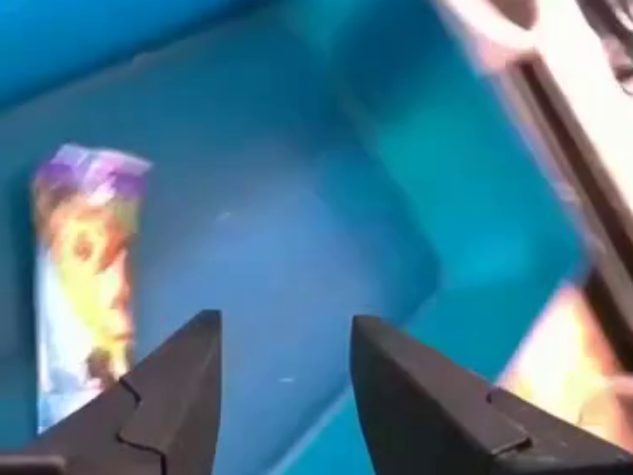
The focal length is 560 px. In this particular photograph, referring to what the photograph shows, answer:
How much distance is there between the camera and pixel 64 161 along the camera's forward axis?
7.24 inches

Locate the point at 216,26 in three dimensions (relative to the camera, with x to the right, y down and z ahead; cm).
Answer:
(-4.7, -9.8, 25.6)

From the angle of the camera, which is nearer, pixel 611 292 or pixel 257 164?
pixel 257 164

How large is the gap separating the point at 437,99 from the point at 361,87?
0.040 meters

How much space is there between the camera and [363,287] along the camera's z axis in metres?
0.271

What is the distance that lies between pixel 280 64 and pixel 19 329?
0.173 meters

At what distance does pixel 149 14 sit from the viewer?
206mm

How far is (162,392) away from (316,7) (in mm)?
252

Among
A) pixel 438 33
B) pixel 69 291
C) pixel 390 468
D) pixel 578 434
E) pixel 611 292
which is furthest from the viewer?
pixel 611 292

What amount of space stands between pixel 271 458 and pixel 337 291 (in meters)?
0.080

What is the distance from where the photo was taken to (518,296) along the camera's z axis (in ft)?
0.865

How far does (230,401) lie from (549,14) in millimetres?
245

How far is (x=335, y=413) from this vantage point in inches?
9.48

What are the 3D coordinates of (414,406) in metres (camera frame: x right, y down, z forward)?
(0.013, 0.023, 0.078)

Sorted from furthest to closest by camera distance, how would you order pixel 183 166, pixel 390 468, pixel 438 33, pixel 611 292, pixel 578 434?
pixel 611 292, pixel 438 33, pixel 183 166, pixel 390 468, pixel 578 434

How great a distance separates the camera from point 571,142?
1.326 ft

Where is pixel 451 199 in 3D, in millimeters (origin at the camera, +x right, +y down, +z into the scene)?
(67, -19, 292)

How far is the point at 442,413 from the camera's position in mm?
70

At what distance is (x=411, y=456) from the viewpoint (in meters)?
0.079

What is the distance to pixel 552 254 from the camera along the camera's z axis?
26.8 cm

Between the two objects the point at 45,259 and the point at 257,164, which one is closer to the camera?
the point at 45,259

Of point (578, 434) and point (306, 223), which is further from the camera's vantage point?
point (306, 223)

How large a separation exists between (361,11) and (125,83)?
0.122m
